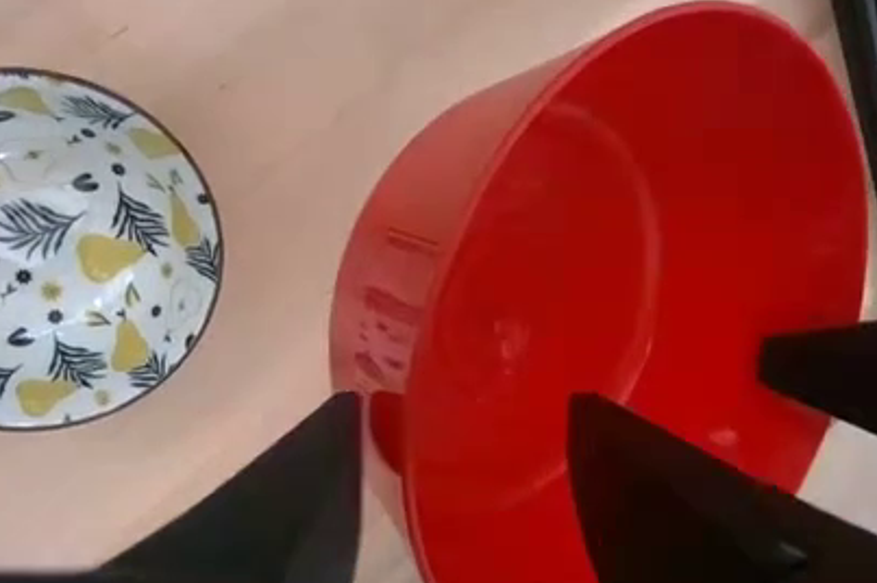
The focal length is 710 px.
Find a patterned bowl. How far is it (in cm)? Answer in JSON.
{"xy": [14, 222], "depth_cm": 26.2}
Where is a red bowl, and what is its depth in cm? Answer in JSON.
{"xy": [614, 222], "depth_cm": 16.7}
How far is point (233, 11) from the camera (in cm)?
28.3
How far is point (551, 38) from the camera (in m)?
0.345
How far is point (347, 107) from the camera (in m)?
0.313
